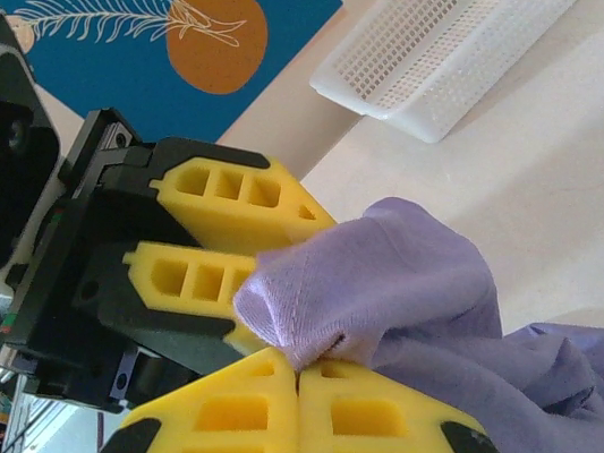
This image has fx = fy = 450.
Input: From the camera, how far is the spot at (x=592, y=264)? Say it as you would aloud.
Output: three hundred seventy-six millimetres
Input: From the camera, how far is the spot at (x=44, y=197)? Say it as you would aloud.
Output: one hundred forty-one millimetres
Input: From the camera, how far is the spot at (x=51, y=369)? Say it as you would aloud.
Output: one hundred forty millimetres
Input: From the camera, how far is the spot at (x=544, y=83)? Say it as you would aloud.
Output: five hundred seventeen millimetres
Input: From the camera, how far is the spot at (x=20, y=202)? Say it as you would aloud.
Output: one hundred twenty-six millimetres
Input: From the camera, how far is the spot at (x=177, y=79)? Say it as you would aloud.
Output: six hundred sixty-six millimetres
Input: Depth estimate for the spot at (x=280, y=297), please. Say it as you would aloud.
Output: ninety millimetres
